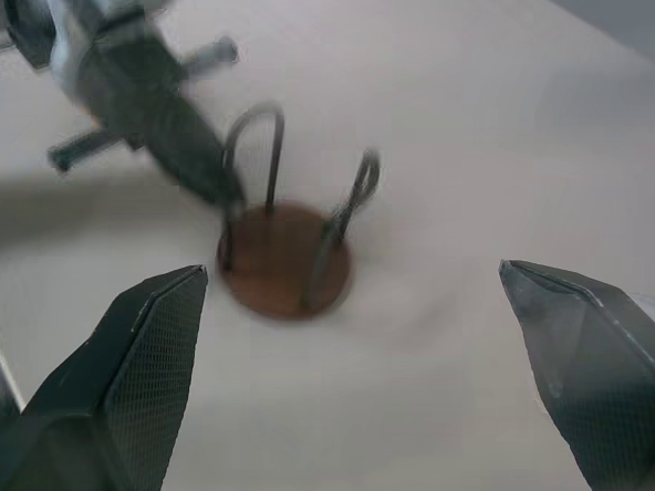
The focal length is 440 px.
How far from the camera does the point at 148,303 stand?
73 millimetres

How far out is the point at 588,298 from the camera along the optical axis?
7.4 cm

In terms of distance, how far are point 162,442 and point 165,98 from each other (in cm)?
19.6

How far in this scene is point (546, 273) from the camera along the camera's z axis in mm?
88

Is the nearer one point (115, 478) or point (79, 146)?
point (115, 478)

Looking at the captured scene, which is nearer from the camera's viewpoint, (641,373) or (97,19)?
(641,373)

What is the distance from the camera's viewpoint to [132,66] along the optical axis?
0.710 feet

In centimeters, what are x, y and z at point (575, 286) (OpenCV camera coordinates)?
(4.4, 0.7, 7.8)

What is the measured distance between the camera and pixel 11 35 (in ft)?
0.778

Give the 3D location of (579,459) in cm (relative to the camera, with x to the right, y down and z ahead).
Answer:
(4.4, 3.7, 7.7)

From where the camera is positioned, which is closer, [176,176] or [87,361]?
[87,361]

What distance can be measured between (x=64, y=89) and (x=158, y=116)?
5.2 centimetres

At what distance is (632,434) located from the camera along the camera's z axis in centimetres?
6.5

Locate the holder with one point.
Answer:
[286, 259]

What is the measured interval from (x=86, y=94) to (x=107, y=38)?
31mm

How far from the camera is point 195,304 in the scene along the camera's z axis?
95mm

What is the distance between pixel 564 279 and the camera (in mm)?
82
